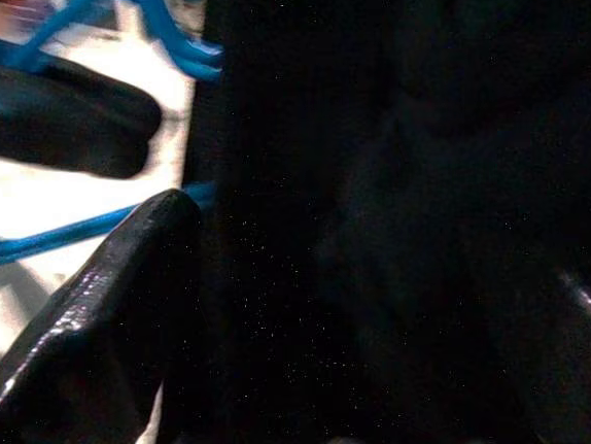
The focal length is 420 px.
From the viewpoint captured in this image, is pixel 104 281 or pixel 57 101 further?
pixel 57 101

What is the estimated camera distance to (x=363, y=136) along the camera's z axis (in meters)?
0.100

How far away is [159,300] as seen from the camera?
73mm

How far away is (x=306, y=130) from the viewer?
9.9cm

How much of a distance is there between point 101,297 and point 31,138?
8.3cm

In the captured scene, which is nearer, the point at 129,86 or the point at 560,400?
the point at 560,400

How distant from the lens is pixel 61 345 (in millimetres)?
56

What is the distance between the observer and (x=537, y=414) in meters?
0.073

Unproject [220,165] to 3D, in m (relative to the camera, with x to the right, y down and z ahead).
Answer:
(-0.019, -0.014, 0.104)

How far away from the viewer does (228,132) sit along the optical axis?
0.333 feet

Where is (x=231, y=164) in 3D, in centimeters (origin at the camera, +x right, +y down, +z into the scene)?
(-1.6, -1.4, 10.4)

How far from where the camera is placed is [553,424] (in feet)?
0.227

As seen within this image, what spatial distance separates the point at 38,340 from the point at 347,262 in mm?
71

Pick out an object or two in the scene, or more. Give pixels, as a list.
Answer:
- dark cloth (403,224)

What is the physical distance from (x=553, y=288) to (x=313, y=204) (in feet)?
0.182

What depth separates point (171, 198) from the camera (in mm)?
86

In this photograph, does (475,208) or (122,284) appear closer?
(122,284)
